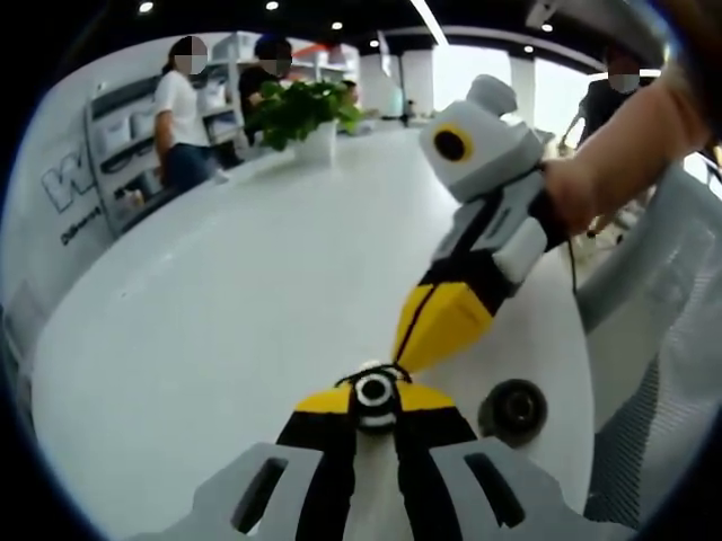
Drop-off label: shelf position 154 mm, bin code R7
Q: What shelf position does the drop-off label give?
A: The label gives a shelf position of 154 mm.
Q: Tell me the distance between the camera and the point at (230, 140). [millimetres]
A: roughly 1911 millimetres
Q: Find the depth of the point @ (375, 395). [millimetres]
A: roughly 119 millimetres
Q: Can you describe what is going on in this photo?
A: A wide-angle view from a gripper looks along a long white table, where a second yellow, black and grey gripper, held by a person's arm, reaches in from the right. A small dark round object sits on the table near the grippers. In the background there are people, shelves and a leafy green plant in a white pot.
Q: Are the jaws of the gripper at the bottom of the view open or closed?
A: Mostly closed, around a small object
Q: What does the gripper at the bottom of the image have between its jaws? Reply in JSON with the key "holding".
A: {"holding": "small round black and white part"}
